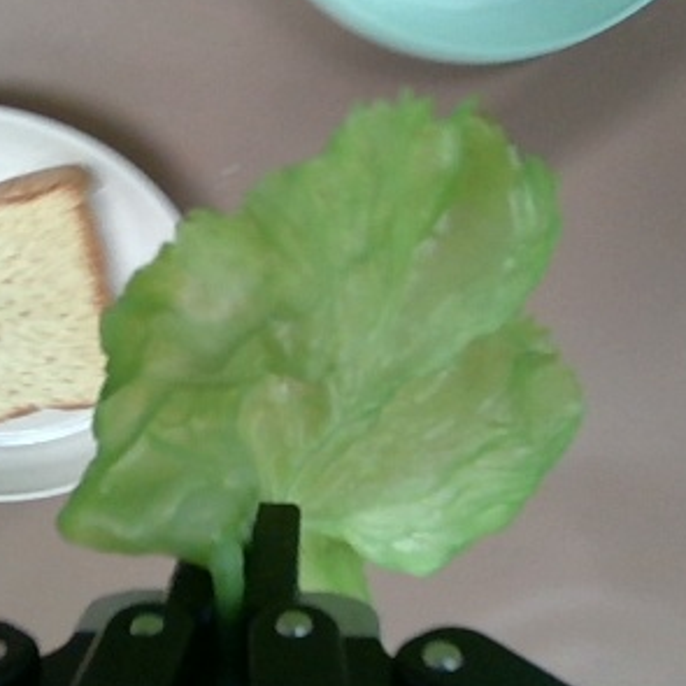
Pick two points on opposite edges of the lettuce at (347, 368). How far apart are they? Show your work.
Physical span ~ 9.2 cm
Edges: (76, 540), (554, 239)
Apparent span = sqrt((554 - 76)**2 + (540 - 239)**2) = 565 px
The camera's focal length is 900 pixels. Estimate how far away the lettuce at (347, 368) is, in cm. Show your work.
Depth = focal length * physical span / apparent span = 900 * 9.2 / 565 = 14.7 cm
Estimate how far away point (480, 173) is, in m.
0.151
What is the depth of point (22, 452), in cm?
42.9
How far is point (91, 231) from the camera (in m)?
0.375
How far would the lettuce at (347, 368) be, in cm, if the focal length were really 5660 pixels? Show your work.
Depth = focal length * physical span / apparent span = 5660 * 9.2 / 565 = 92.2 cm
